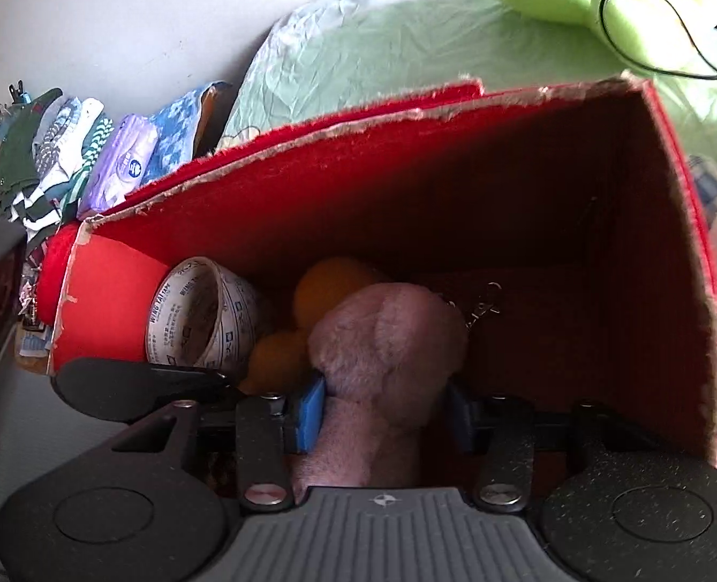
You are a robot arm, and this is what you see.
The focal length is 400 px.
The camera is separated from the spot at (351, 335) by 13.4 centimeters.
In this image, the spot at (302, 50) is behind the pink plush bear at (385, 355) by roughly 27.6 centimeters.
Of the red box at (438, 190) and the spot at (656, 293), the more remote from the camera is the red box at (438, 190).
